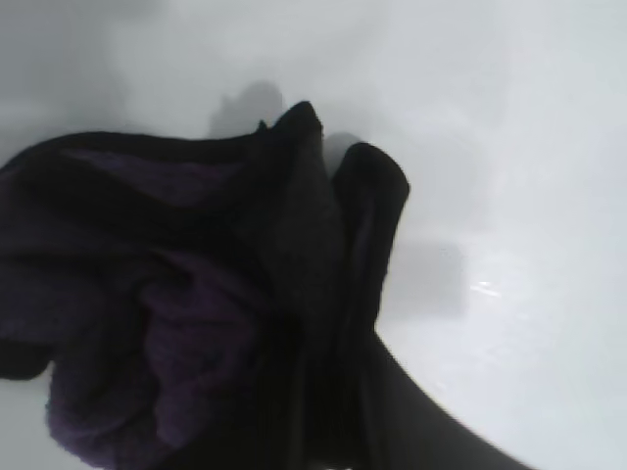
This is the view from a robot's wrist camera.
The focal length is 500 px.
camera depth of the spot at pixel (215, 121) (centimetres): 15.9
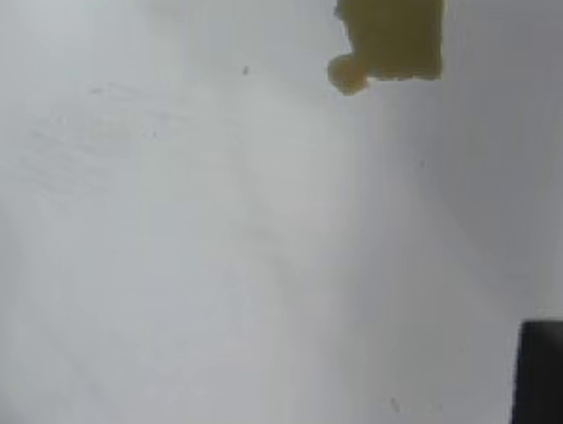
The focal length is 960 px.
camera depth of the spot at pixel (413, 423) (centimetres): 36.5
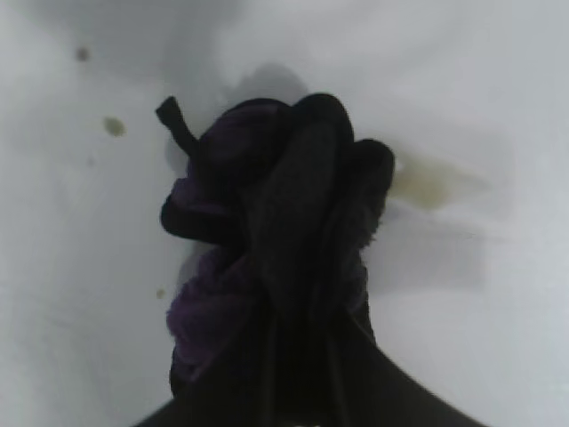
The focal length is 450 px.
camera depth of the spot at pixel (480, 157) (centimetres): 15.1
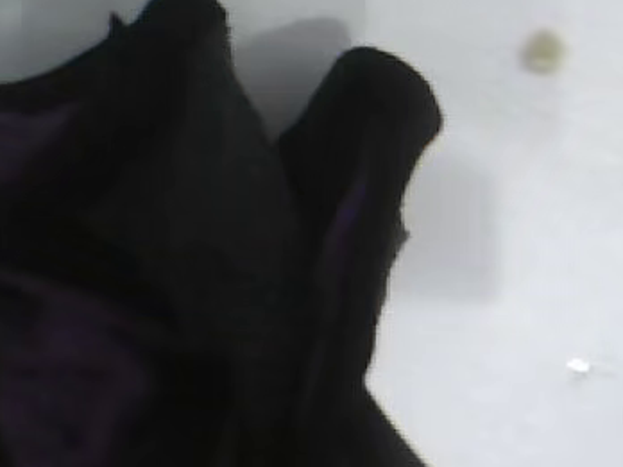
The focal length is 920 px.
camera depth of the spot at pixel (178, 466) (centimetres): 9.0
